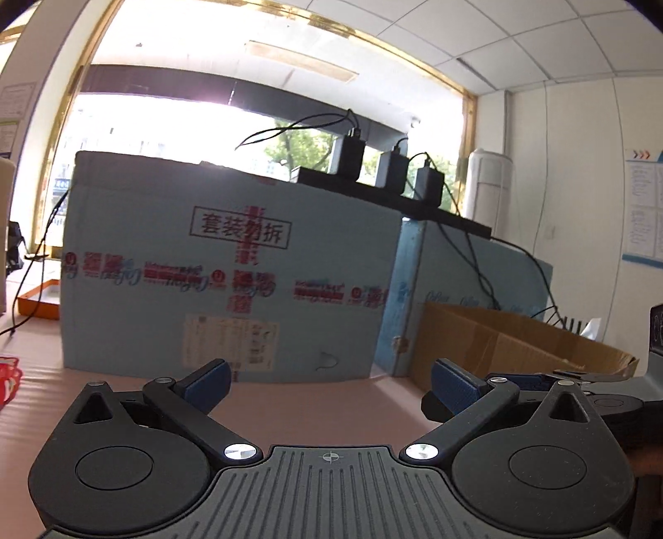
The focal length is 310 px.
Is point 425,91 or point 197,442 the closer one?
point 197,442

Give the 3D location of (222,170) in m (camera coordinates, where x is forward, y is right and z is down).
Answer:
(0.347, -0.136, -0.144)

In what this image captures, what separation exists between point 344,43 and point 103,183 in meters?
2.814

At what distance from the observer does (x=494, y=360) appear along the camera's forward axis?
34.8cm

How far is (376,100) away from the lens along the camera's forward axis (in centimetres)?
318.4

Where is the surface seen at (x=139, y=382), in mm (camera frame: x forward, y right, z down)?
(328, -249, 124)

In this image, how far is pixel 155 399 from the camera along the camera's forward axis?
7.8 centimetres

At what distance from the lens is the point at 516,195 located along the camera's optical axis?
210.1 cm

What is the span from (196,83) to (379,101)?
86.89 inches

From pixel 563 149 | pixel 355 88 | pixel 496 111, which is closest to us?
pixel 563 149

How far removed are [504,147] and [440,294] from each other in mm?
2397

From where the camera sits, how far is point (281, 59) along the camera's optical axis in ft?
8.439

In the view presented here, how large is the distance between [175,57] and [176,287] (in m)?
3.623

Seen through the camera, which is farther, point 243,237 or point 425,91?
point 425,91

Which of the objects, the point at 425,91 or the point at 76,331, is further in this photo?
the point at 425,91

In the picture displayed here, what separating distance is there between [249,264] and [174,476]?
0.354 meters

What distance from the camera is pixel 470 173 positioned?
1.951m

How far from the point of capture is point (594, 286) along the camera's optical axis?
58.92 inches

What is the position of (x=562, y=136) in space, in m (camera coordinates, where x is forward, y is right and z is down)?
(1.666, 1.769, -1.154)

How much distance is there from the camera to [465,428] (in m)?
0.066

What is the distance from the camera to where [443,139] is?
2.917 meters

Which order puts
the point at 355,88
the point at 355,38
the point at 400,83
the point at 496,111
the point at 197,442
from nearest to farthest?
the point at 197,442
the point at 355,38
the point at 496,111
the point at 400,83
the point at 355,88

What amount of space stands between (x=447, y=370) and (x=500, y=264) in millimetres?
551
